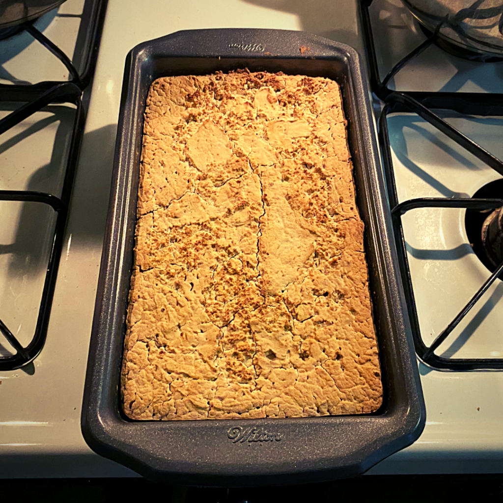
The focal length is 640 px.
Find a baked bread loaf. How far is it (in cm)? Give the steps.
Location: (247, 256)
Edge pixels: (242, 70), (252, 417)
Size in the image = √((252 − 242)² + (417 − 70)²) = 347 px
Actual size ≈ 24.9 cm
Depth = focal length × actual size ÷ size in the image = 640 × 24.9 ÷ 347 = 45.9 cm
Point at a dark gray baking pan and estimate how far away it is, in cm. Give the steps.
Location: (388, 299)
Edge pixels: (239, 32), (257, 483)
Size in the image = √((257 − 239)² + (483 − 32)²) = 451 px
Actual size ≈ 29.0 cm
Depth = focal length × actual size ÷ size in the image = 640 × 29.0 ÷ 451 = 41.2 cm
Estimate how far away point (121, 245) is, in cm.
43.3
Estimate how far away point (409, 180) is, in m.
0.510
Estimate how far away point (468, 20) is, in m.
0.508
